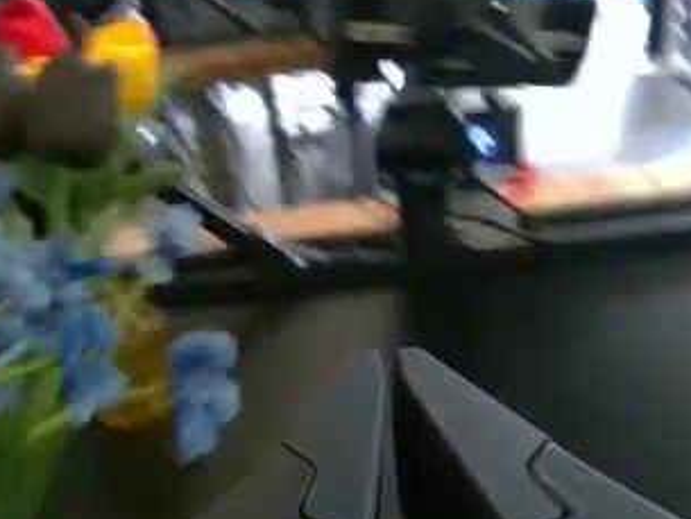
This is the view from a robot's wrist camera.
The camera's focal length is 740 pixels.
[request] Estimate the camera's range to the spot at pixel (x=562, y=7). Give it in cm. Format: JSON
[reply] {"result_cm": 48.6}
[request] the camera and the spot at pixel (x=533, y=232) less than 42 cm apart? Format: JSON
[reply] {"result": false}
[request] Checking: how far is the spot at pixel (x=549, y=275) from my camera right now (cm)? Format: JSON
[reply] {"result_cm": 67.5}
